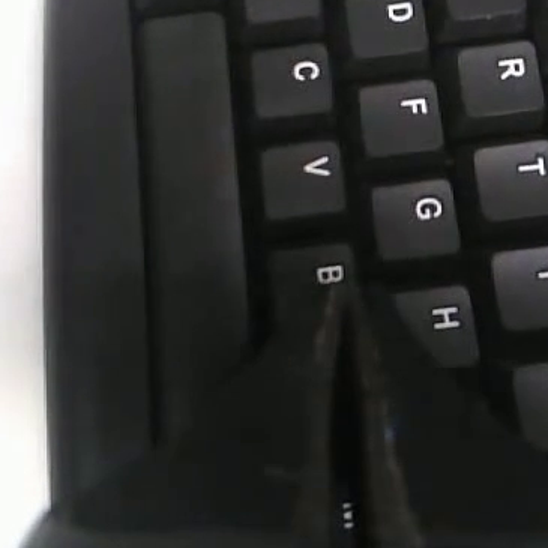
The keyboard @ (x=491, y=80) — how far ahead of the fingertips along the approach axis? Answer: 32mm
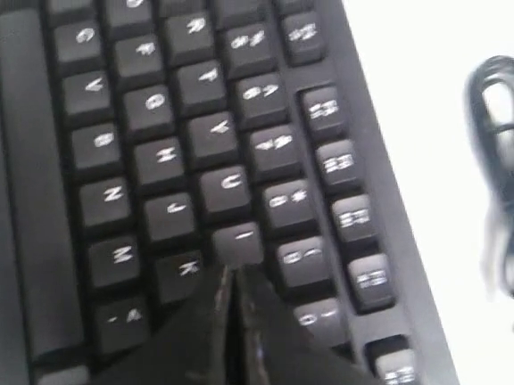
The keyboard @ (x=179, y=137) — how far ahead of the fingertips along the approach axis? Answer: 44mm
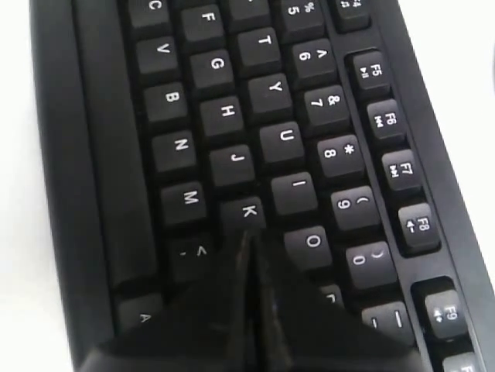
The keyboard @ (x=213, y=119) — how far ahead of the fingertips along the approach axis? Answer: 36mm
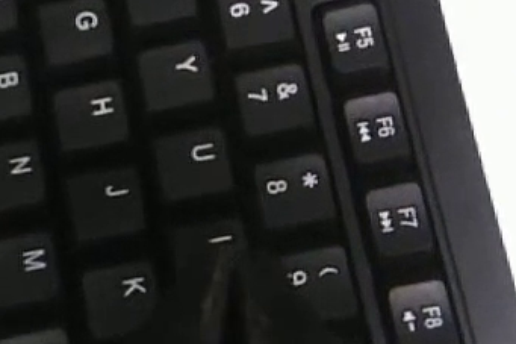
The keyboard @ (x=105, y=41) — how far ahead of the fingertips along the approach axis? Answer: 54mm
